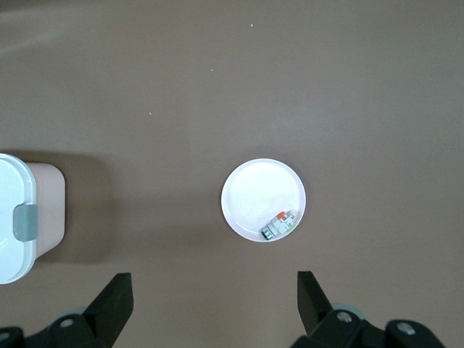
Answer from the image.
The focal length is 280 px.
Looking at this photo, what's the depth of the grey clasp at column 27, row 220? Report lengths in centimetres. 49.3 centimetres
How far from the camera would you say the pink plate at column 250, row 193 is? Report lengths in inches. 24.5 inches
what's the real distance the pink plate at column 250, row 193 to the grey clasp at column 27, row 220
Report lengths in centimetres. 42.6 centimetres
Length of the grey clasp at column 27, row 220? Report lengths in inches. 2.6 inches
